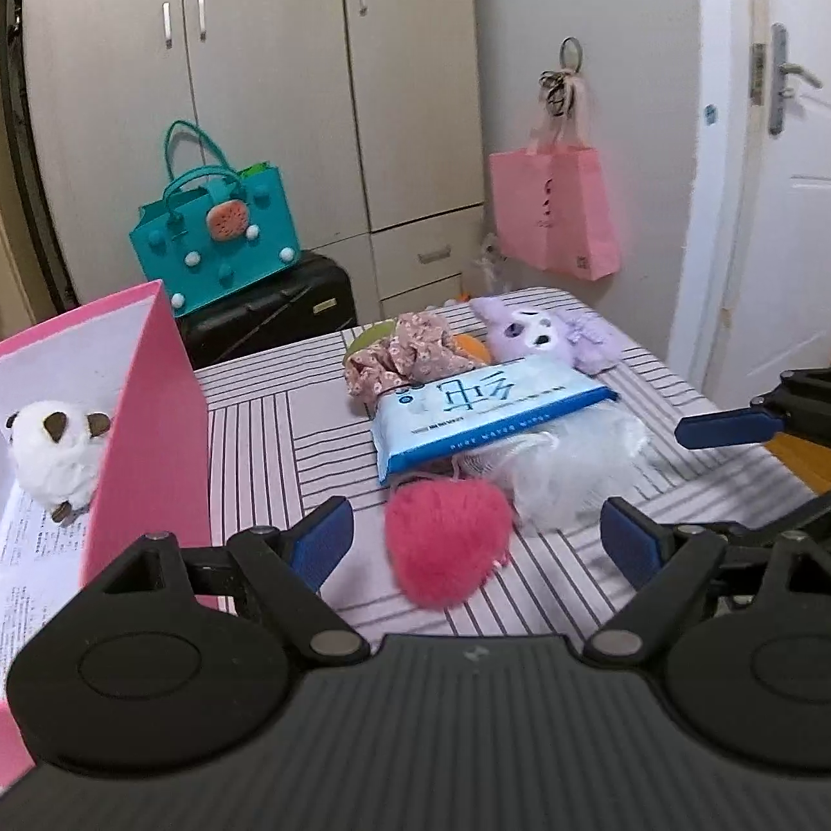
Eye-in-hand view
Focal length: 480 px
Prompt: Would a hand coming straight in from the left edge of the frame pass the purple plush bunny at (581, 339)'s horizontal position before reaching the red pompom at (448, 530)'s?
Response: no

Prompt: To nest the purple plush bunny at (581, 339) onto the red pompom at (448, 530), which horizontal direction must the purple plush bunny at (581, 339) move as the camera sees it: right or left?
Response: left

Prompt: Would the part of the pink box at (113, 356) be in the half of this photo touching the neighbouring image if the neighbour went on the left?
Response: yes

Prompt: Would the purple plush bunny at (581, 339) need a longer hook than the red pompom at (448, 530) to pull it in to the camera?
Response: yes

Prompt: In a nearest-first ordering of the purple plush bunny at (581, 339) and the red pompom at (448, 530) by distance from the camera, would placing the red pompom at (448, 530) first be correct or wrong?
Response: correct

